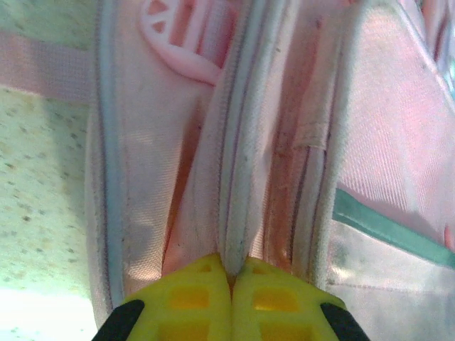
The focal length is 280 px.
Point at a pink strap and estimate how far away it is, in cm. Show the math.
Pixel: (38, 67)
Edges: (38, 94), (50, 43)
Apparent span = √((50 − 38)² + (94 − 43)²) = 52 px
Physical span ≈ 2.4 cm
Distance = focal length × physical span ÷ apparent span = 280 × 2.4 ÷ 52 = 12.9 cm
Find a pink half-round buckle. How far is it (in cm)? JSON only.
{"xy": [188, 32], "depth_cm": 13.1}
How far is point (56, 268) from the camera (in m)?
0.144
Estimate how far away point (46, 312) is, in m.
0.145
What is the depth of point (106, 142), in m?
0.118
